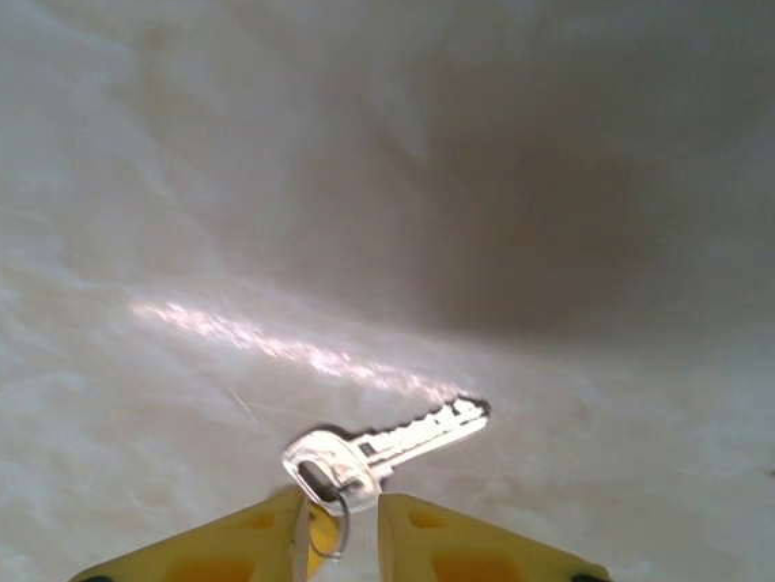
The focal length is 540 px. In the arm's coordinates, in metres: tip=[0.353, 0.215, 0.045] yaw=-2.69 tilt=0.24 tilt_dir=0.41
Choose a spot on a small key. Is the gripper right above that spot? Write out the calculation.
Small key: at (332, 467)
Going straight down, the gripper lands at: (378, 404)
Error right in the image ≈ -0.011 m
Error up in the image ≈ -0.021 m
Image right, in the arm's axes = (cos(yaw), sin(yaw)) = (cos(-2.69), sin(-2.69)) = (-0.900, -0.436)
Image up, in the arm's axes = (-sin(yaw), cos(yaw)) = (0.436, -0.900)
Move = error right × image right + error up × image up = -0.011 × (-0.900, -0.436) + (-0.021) × (0.436, -0.900) = (0.001, 0.024) m
New position = tip + move = (0.353, 0.215) + (0.001, 0.024) = (0.354, 0.239) m
Length of the move = √(0.001² + 0.024²) = 0.024 m
Lined up (within 0.02 m)? 0.024 ≥ 0.02, so no
